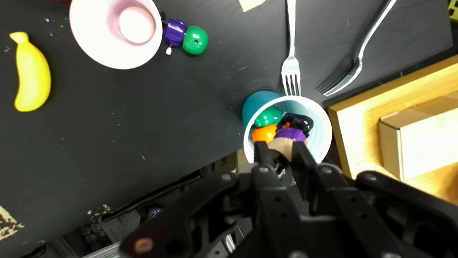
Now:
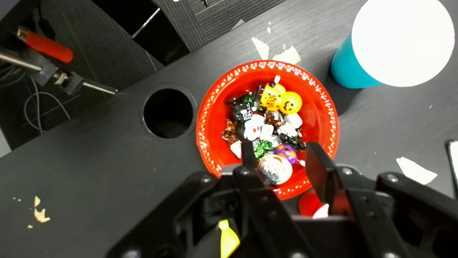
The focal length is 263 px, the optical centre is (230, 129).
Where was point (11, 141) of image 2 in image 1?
out of view
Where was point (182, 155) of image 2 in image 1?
out of view
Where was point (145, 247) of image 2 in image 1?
on the gripper
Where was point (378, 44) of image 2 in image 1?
out of view
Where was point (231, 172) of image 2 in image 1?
on the gripper
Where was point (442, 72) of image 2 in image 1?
out of view
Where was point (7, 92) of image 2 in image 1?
out of view
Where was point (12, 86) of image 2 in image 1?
out of view
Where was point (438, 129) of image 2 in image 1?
out of view
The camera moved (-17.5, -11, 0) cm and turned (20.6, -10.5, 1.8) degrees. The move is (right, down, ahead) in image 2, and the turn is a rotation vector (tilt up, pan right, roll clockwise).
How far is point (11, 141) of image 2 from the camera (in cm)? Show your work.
In image 1: out of view, so can't triangulate
Depth ≈ 120.4 cm
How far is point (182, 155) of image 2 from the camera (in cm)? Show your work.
In image 1: out of view, so can't triangulate
Depth ≈ 38.0 cm
